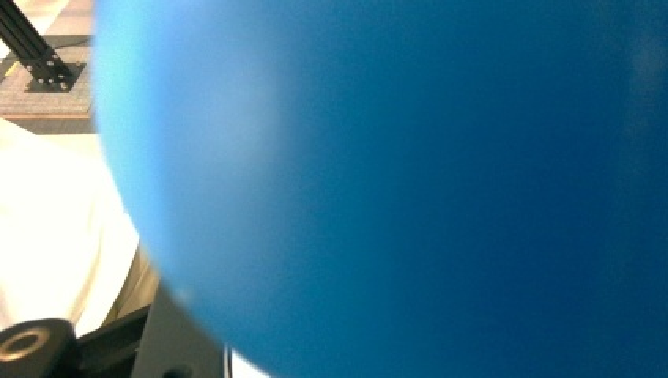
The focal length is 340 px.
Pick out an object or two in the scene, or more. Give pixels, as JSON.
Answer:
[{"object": "bottle", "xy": [394, 189]}]

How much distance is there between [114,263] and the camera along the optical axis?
35.5cm

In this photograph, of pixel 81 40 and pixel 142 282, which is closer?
pixel 142 282

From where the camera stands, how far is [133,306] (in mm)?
376

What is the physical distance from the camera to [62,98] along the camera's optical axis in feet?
4.04

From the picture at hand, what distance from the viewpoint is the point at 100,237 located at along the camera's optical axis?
34.9cm

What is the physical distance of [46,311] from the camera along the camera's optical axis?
0.29 metres

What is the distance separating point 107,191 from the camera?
388 mm

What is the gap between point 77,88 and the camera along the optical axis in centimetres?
125.8

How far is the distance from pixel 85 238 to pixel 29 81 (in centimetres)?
137.4

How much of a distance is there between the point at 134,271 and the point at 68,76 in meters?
1.32

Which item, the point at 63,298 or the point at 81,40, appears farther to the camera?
the point at 81,40

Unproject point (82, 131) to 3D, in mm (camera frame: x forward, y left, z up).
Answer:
(1146, 846, 192)

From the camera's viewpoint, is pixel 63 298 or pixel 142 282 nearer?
pixel 63 298

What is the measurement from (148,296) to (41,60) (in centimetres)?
130.6

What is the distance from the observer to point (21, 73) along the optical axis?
1290mm

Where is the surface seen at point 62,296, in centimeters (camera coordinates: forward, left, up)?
(30.6, 24.4, -9.8)

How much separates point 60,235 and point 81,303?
6.7cm
